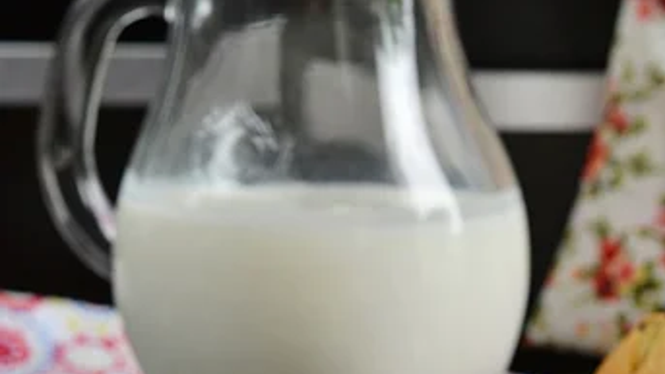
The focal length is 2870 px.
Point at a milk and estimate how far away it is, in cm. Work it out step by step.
Pixel: (320, 301)
Endpoints: (115, 285), (522, 312)
Apparent size = sqrt((522 - 115)^2 + (312 - 285)^2) = 408 px
Physical size: about 13.2 cm
Depth = focal length * physical size / apparent size = 2870 * 13.2 / 408 = 92.9 cm
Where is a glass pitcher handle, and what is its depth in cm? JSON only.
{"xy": [84, 99], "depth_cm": 100.6}
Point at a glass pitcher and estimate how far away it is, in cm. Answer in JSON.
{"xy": [301, 161], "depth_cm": 92.6}
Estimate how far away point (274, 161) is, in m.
0.93
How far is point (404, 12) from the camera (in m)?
0.94
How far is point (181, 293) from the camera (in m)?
0.93
